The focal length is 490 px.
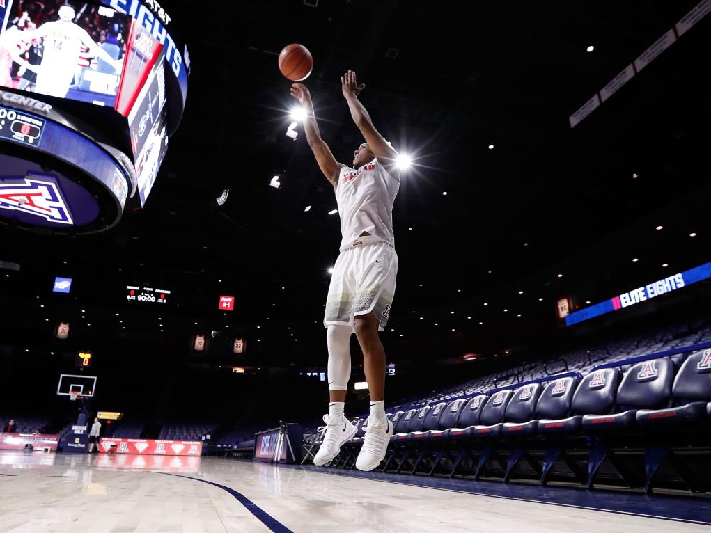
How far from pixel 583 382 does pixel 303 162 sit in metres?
8.82

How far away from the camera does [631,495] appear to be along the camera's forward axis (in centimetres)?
242

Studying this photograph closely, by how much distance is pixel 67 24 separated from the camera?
6.18m

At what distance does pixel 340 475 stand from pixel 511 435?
1.69 meters

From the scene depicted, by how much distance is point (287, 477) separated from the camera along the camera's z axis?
361 centimetres

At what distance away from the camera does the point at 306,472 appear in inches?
195

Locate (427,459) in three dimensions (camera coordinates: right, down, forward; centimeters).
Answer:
(76, 204, 518)

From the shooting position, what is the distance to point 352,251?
2422 mm

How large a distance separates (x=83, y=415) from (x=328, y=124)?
11.4m

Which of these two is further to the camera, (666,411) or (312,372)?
(312,372)

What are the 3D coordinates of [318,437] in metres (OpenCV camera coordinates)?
(-0.52, 2.40, 6.83)

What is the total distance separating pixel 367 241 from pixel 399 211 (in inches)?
442

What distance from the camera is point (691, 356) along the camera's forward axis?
2745 mm

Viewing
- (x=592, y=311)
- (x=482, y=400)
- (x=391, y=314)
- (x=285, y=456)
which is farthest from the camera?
(x=391, y=314)

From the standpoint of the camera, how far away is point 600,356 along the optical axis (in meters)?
13.4

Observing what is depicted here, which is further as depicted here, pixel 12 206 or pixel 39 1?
pixel 12 206

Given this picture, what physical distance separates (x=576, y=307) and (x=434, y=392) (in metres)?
5.89

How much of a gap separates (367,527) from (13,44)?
7.26 m

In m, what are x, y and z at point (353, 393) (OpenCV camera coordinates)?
(-0.11, 5.91, 22.67)

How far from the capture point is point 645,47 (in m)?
7.86

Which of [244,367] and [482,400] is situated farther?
[244,367]

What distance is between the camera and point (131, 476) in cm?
364

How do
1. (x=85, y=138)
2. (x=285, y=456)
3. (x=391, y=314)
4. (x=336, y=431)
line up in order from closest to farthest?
(x=336, y=431), (x=85, y=138), (x=285, y=456), (x=391, y=314)
